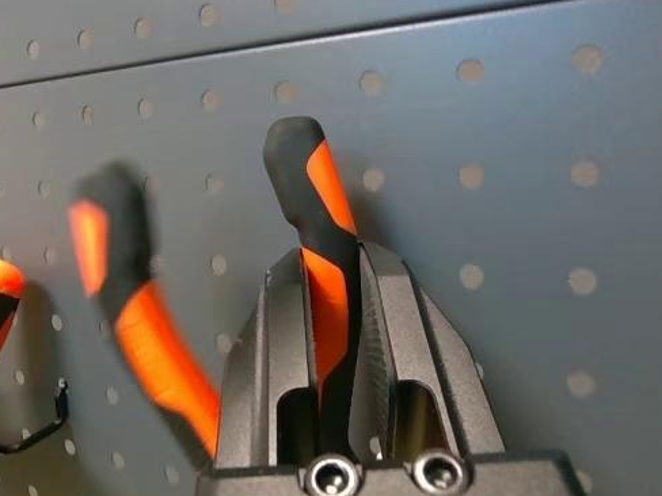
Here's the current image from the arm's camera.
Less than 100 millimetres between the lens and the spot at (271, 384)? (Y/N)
Y

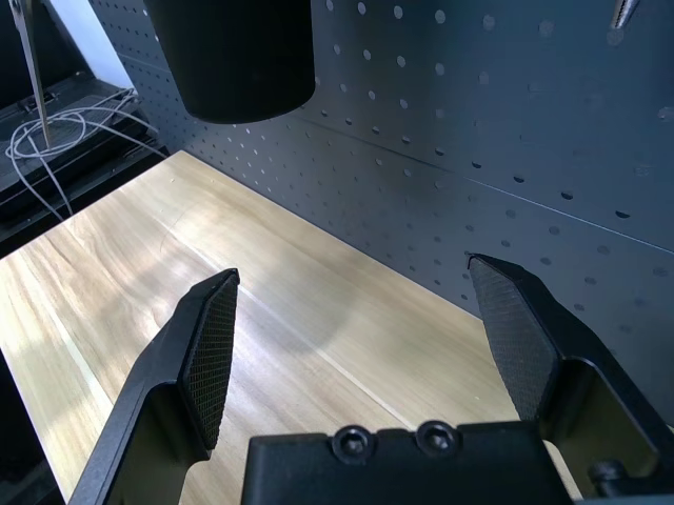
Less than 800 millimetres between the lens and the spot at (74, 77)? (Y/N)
N

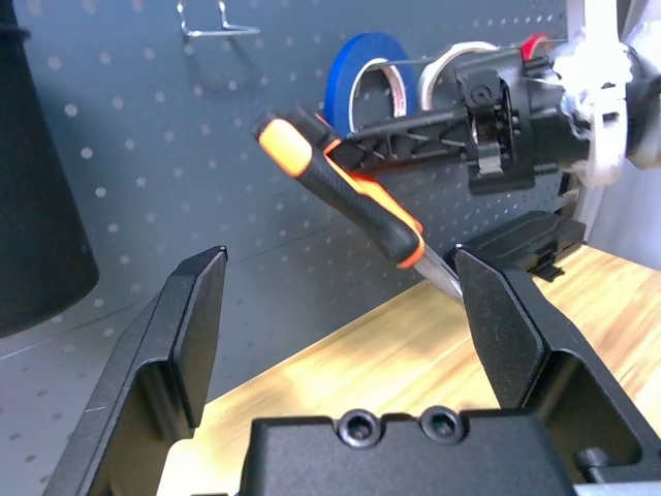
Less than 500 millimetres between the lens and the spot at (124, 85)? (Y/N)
Y

